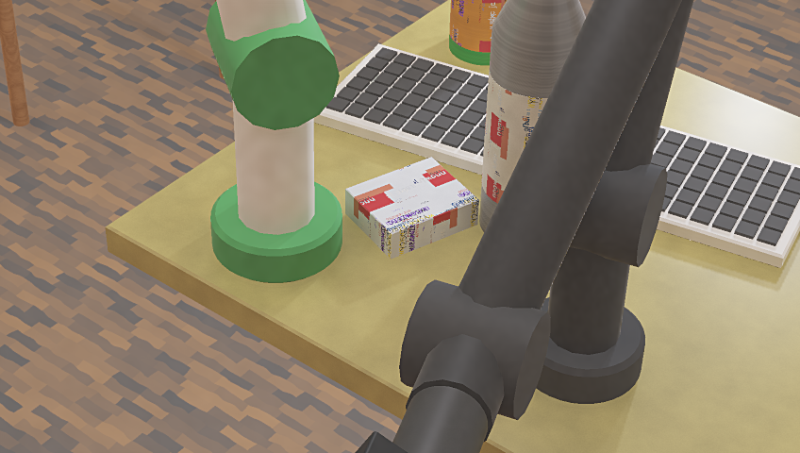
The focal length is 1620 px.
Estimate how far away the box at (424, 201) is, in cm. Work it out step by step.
Real size ≈ 9.3 cm
Edges: (360, 227), (463, 186)
Size in pixels = √((463 − 360)² + (227 − 186)²) = 111 px
Depth = focal length × real size ÷ size in pixels = 1620 × 9.3 ÷ 111 = 135.7 cm
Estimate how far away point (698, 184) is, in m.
1.371
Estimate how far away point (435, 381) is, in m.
0.967
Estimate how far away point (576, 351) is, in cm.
117.6
